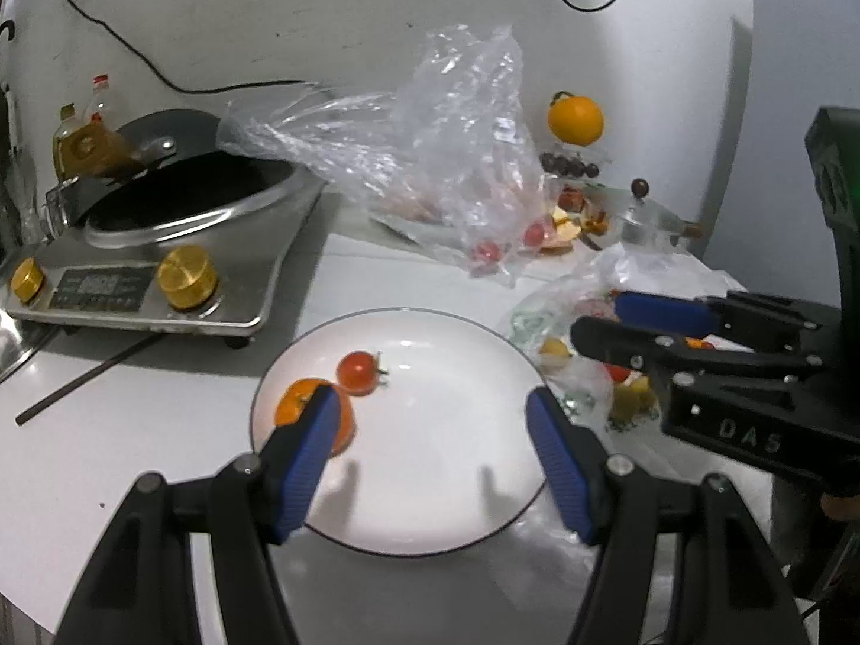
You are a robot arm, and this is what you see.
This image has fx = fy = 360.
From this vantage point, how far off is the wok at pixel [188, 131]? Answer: 32.3 centimetres
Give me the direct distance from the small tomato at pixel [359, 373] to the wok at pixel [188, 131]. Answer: 36.0 centimetres
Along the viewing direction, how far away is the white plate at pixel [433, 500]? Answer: 17.2 centimetres
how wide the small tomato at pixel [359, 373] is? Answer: 2.8 centimetres
